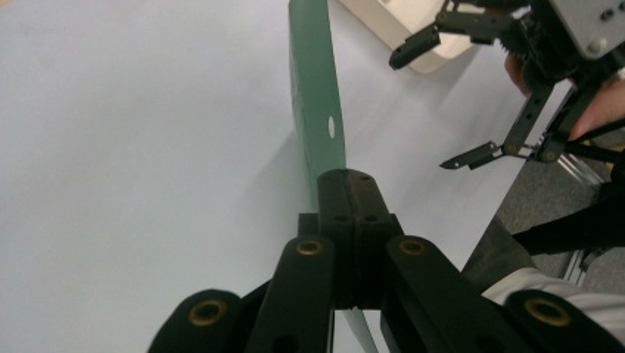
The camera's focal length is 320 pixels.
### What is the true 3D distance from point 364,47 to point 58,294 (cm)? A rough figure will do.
roughly 38 cm

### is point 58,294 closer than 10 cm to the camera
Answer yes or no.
no

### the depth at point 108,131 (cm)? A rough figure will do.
roughly 28 cm

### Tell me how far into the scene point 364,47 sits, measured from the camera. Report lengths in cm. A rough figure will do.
roughly 37 cm

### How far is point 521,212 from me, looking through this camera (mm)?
roughly 1063 mm

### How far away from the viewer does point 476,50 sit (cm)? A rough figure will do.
roughly 42 cm

